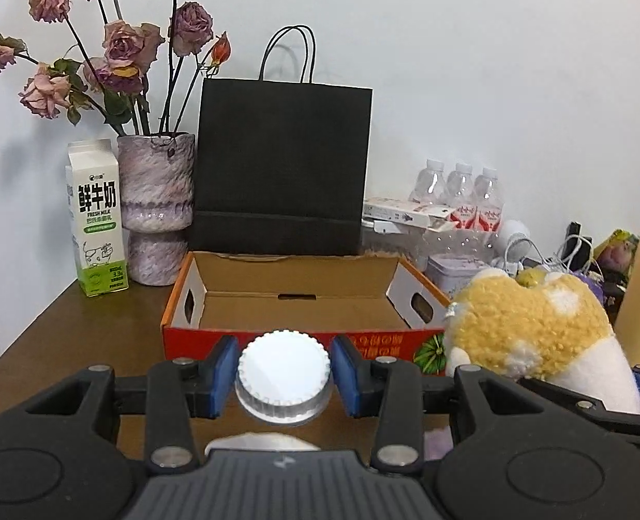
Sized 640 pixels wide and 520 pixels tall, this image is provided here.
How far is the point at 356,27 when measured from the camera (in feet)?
1.937

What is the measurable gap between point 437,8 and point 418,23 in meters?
0.057

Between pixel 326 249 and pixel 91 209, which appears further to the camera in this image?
pixel 326 249

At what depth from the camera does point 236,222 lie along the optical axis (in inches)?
22.20

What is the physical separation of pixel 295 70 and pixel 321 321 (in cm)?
41.7

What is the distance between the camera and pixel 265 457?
61 mm

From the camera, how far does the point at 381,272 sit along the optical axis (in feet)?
1.996

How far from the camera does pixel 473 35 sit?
61.5 cm

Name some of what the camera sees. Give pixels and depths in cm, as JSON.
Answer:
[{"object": "black paper bag", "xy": [283, 163], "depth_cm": 54.8}, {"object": "red cardboard box", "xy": [298, 313], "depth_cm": 54.6}, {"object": "milk carton", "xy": [97, 225], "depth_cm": 49.2}, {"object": "white ribbed jar lid", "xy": [284, 370], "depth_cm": 13.0}]

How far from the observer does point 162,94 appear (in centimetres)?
58.5

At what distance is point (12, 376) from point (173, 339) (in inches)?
8.09

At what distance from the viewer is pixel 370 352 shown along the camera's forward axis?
385 mm

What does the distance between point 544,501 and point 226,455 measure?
5.4 cm

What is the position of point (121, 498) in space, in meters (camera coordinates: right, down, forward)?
(-0.029, 0.037, 0.045)

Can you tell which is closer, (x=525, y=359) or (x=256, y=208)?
(x=525, y=359)

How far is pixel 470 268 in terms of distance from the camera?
618 millimetres

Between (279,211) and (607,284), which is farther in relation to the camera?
(607,284)

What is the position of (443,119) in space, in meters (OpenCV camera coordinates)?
(0.236, -0.260, 0.665)
